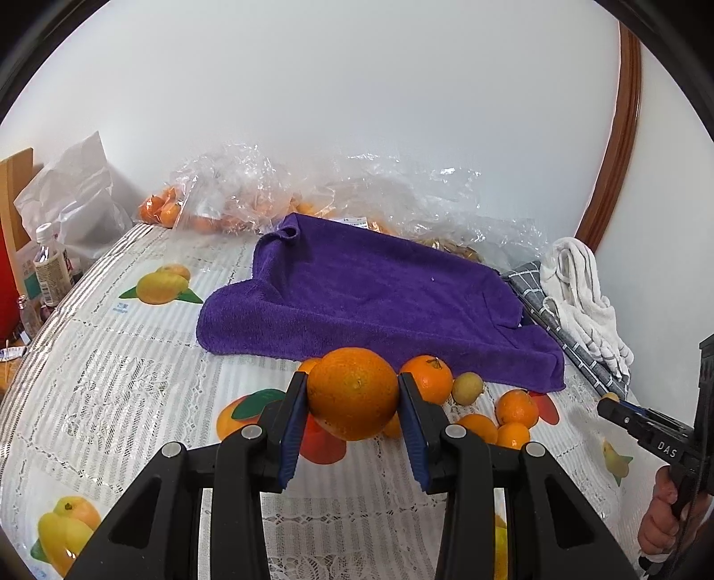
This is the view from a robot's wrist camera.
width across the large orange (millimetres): 36
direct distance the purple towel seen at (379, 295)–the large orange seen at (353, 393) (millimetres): 212
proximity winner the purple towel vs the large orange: large orange
